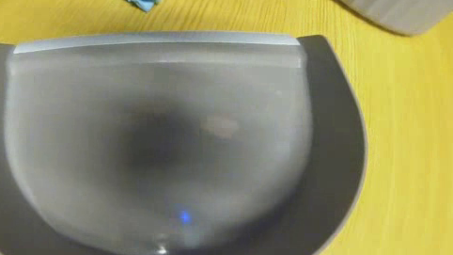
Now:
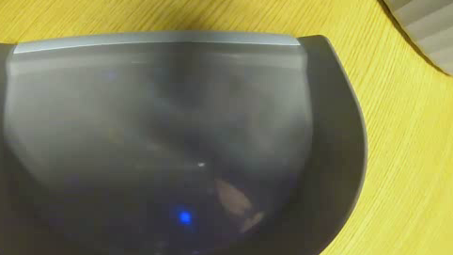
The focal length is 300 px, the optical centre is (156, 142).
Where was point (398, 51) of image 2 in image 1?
[354, 26]
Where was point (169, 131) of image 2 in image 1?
[189, 127]
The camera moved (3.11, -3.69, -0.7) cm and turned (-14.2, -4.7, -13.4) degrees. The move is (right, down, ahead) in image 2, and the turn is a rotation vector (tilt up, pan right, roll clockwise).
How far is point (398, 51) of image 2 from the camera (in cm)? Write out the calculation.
In image 1: (354, 26)
Lens distortion: too large to triangulate
Estimated depth ≈ 17.7 cm
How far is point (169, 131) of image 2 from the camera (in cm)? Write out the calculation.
In image 1: (189, 127)
Lens distortion: small
Corrected for the turn = (189, 127) rotated by (14.2, 4.7, 13.4) degrees = (228, 62)
Parallax in y = 62 − 131 = -69 px
Pixels from centre = 62 − 142 = -80 px
Depth = (focal length × move down − pixels from centre × move ahead) ÷ parallax = (300 × (-3.69) − (-80) × (-0.7)) ÷ (-69) = (-1107 − 56) ÷ (-69) = -1163 ÷ (-69) = 16.9 cm
